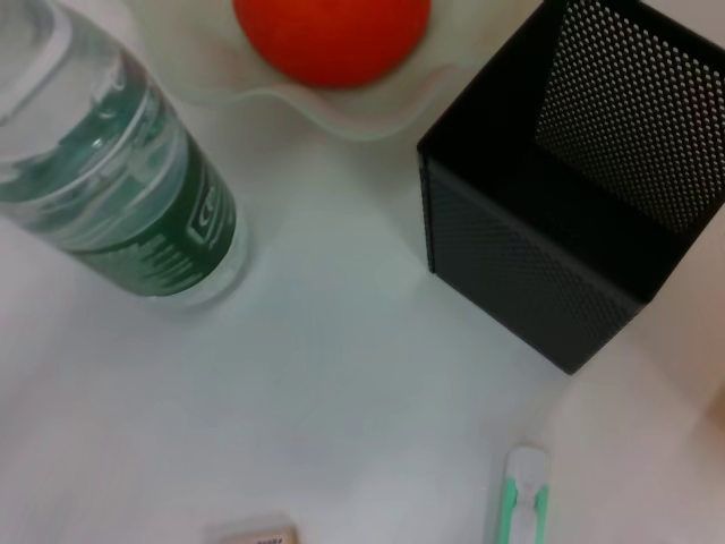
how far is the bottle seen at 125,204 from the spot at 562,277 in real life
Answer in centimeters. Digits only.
13
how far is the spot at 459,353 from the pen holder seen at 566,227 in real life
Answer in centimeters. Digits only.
7
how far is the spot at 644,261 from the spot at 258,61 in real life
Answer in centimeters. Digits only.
19
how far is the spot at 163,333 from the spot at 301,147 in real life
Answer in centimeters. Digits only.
10
